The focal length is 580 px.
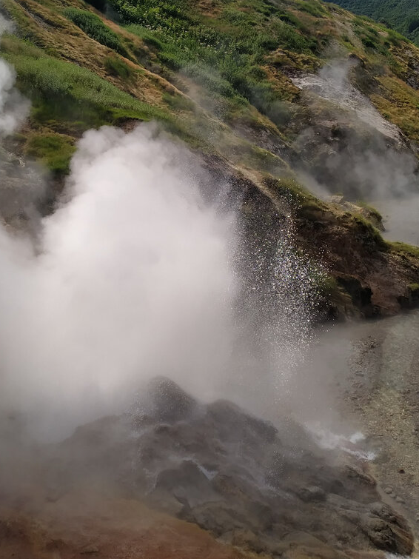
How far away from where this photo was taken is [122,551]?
7.77 m

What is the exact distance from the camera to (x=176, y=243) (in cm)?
1440

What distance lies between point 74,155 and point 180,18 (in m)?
26.8

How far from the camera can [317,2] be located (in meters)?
49.1

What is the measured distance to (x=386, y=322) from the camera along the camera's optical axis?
1692 centimetres

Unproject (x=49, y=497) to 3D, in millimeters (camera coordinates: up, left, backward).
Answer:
(-3076, 2293, -8506)

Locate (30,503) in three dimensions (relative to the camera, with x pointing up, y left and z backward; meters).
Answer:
(-3.12, 2.52, -8.38)

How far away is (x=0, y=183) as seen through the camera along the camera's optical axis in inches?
540

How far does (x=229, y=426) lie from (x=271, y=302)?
611 cm

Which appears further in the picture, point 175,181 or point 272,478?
point 175,181

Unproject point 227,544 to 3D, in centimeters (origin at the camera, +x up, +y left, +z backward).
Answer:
(-349, -23, -811)

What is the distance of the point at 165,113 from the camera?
2043 centimetres

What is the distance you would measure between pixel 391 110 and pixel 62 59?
968 inches

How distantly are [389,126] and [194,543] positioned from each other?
105 feet

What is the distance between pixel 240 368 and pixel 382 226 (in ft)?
49.8

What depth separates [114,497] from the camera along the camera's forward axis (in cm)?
861

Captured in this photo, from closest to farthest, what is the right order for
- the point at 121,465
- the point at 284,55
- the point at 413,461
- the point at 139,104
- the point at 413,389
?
the point at 121,465 < the point at 413,461 < the point at 413,389 < the point at 139,104 < the point at 284,55

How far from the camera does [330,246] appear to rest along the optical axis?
59.1 ft

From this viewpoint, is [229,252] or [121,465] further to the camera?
[229,252]

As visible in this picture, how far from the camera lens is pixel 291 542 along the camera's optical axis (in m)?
8.31

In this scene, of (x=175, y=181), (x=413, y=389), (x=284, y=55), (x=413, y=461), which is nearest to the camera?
(x=413, y=461)

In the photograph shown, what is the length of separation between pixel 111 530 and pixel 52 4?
23.5 m

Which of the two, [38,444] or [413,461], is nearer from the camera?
[38,444]
